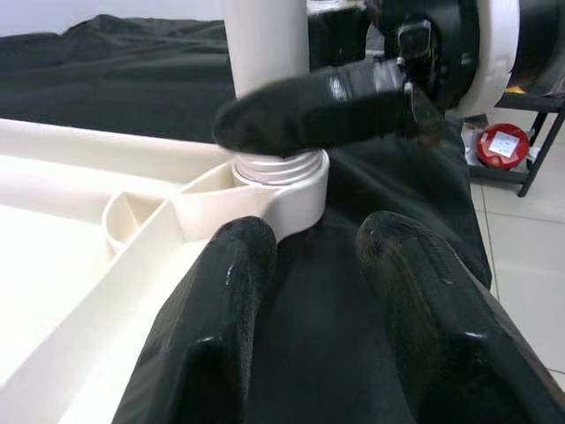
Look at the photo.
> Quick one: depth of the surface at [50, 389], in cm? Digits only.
12
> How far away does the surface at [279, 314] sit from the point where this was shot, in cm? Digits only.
16
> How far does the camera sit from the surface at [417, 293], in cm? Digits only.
7
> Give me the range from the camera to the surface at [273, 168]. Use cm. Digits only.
16
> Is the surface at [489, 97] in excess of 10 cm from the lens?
Yes.
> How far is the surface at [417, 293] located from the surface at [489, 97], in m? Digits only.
0.11
